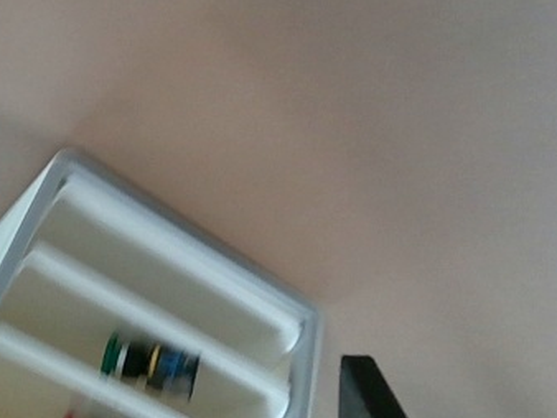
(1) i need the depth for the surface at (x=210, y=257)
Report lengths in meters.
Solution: 0.553 m.
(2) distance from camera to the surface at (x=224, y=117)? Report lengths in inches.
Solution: 17.2 in.
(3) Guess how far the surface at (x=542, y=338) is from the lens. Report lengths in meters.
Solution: 0.577 m.
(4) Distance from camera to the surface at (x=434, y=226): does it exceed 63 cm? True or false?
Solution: False.
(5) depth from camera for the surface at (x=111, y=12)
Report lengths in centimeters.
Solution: 38.0 cm.
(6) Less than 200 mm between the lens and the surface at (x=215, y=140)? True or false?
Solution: False.
